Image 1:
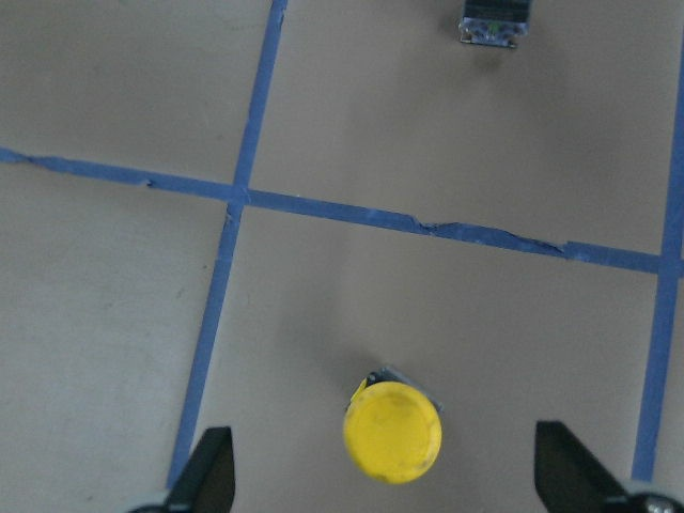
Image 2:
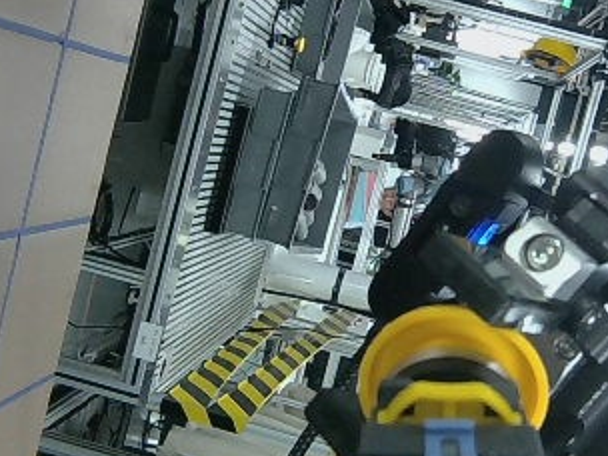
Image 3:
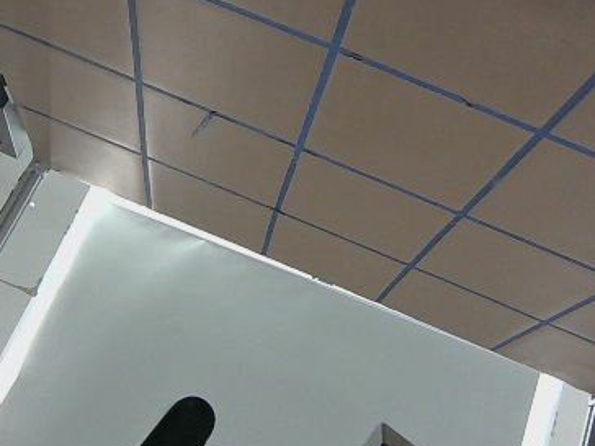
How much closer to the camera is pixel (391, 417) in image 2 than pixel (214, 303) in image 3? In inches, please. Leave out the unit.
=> 90.5
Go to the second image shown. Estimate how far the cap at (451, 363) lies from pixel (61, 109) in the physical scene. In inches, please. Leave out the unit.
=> 41.9
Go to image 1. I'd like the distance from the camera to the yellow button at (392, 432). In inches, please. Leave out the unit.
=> 8.4
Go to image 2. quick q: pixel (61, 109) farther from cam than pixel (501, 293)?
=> yes
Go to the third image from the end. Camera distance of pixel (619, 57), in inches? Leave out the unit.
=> 10.7
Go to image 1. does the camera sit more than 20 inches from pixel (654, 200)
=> no
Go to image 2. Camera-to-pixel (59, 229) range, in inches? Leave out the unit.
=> 50.5
